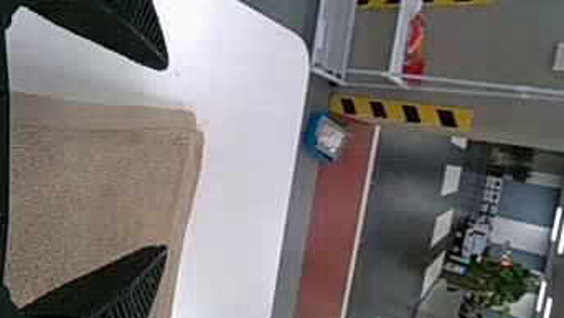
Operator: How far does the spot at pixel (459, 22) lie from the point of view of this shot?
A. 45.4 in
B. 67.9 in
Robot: B
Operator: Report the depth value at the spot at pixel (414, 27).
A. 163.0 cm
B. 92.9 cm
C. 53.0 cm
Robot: A
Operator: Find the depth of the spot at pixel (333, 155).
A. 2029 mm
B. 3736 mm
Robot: A
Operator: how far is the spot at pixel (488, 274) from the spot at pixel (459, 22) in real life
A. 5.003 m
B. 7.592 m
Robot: B
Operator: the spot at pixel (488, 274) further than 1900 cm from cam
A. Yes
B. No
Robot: B
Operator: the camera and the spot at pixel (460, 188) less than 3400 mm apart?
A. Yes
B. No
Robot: B
